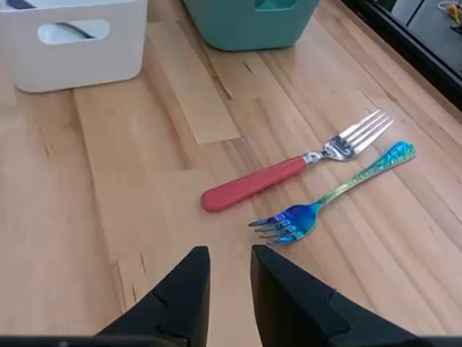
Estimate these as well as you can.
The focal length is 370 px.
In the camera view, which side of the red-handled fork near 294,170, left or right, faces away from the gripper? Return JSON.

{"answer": "right"}

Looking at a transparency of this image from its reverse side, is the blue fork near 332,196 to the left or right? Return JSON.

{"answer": "left"}

